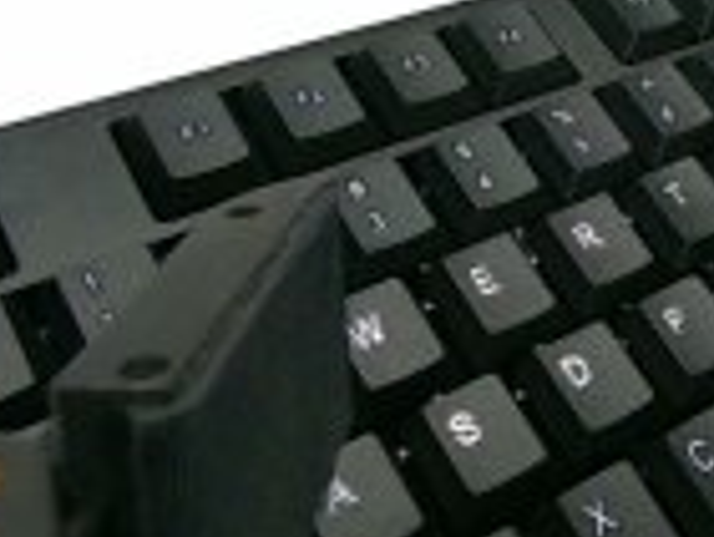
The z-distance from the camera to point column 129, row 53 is 21 cm.
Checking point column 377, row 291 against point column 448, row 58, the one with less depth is point column 377, row 291.
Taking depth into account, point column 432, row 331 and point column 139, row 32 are 9 cm apart.
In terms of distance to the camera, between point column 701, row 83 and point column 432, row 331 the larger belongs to point column 701, row 83.
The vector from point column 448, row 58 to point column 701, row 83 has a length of 5 cm.
